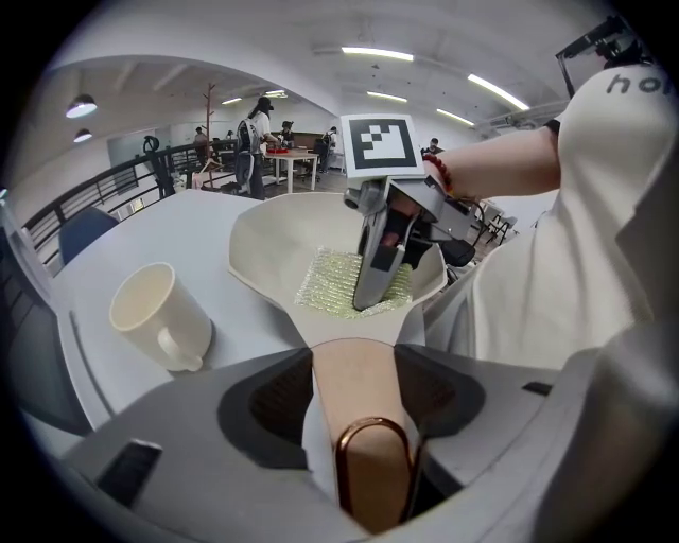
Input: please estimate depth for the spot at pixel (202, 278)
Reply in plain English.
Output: 212 mm from the camera.
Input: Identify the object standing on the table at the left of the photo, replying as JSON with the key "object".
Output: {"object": "mug"}
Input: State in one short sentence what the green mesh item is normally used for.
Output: It is normally used for scrubbing dishes and cookware clean.
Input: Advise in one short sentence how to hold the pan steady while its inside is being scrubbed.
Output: Grip the pan firmly by its handle and keep it level while scrubbing.
